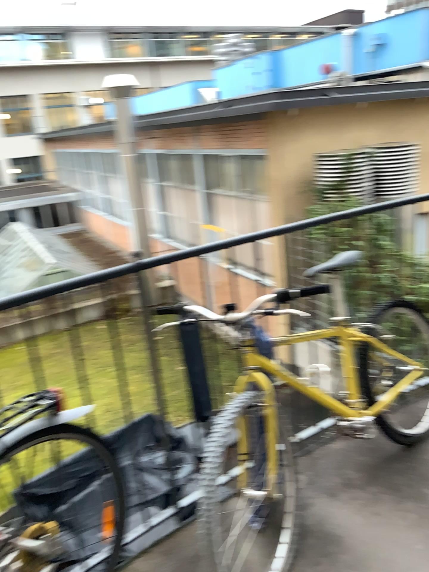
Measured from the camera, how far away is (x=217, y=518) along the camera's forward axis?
172cm

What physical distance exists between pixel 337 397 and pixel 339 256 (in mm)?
634

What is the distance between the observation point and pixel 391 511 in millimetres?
1751

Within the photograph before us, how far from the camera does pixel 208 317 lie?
60.9 inches

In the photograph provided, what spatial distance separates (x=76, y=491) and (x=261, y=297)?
82 centimetres

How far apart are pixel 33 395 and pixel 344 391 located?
1.30 metres

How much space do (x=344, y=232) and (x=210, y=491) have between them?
1.22 meters

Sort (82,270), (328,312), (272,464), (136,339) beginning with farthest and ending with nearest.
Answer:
(328,312), (272,464), (136,339), (82,270)

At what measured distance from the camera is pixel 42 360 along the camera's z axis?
1396 mm

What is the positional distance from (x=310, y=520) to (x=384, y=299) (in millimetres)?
984

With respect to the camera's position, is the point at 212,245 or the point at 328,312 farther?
the point at 328,312

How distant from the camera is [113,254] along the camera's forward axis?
171cm

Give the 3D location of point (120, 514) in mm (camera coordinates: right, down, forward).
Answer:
(-307, 775, 1576)

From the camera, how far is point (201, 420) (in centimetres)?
154

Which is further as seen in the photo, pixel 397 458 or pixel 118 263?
pixel 397 458

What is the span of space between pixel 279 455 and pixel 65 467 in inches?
38.4

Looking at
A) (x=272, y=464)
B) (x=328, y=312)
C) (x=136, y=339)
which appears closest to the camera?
(x=136, y=339)

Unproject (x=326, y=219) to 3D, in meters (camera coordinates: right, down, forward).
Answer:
(0.48, -0.26, 2.01)

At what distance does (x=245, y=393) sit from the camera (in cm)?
156

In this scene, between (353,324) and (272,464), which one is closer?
(272,464)

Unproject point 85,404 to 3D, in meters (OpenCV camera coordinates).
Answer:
(-0.40, 0.38, 1.47)

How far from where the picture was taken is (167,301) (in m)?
1.63

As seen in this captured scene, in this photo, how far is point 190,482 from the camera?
130 centimetres
